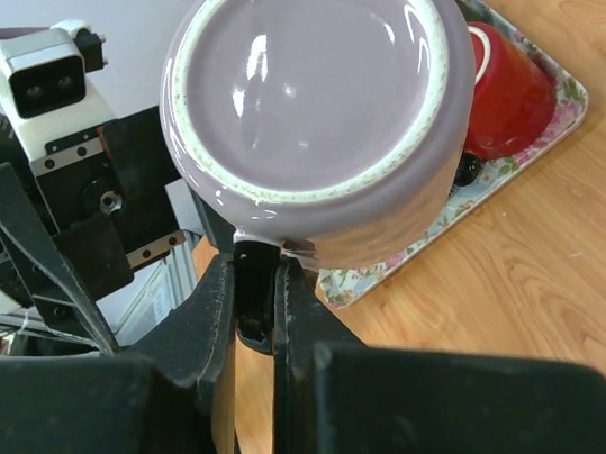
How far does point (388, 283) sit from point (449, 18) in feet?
1.26

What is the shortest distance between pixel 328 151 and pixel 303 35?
31mm

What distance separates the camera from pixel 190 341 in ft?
0.26

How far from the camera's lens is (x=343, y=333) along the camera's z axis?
8.6 centimetres

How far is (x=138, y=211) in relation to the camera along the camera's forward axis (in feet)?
1.01

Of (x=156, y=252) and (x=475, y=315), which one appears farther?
(x=475, y=315)

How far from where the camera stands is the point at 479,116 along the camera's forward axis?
14.82 inches

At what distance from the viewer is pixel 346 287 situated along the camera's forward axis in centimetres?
51.8

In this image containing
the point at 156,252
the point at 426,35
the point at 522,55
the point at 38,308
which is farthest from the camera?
the point at 522,55

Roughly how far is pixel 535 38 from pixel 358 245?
39.7cm

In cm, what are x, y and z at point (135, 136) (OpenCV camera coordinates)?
(-10.4, -5.6, 28.9)

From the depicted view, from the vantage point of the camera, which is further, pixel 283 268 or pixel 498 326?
pixel 498 326

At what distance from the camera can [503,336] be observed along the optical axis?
0.39m

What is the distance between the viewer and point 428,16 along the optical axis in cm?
11.5

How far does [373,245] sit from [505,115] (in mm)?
291

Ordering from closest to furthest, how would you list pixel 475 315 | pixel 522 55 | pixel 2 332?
pixel 522 55 → pixel 475 315 → pixel 2 332

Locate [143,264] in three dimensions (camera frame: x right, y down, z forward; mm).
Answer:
(-108, 25, 318)

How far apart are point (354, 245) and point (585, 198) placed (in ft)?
1.00

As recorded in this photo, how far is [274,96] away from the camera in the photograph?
121 millimetres

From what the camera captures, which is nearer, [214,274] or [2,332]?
[214,274]

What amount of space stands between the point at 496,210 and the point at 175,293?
55.2 cm

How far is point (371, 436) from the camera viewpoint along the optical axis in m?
0.03

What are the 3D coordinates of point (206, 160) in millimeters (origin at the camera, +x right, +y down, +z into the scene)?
(-24, -17, 118)
